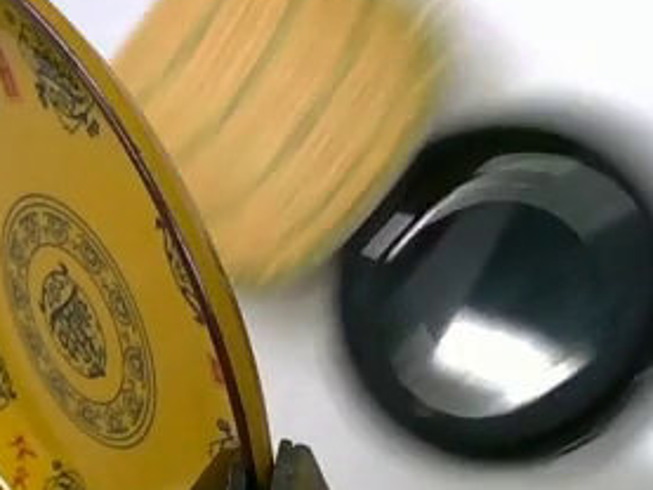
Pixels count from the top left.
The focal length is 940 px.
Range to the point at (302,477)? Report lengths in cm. Looks like 12.5 centimetres.
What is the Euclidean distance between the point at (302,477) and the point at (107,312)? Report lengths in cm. About 7.0 centimetres.
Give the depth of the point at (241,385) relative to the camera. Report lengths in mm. Close to 138 millimetres.
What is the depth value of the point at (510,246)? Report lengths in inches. 15.8 inches or so.
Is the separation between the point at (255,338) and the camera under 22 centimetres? no
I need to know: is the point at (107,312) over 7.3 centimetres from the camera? yes
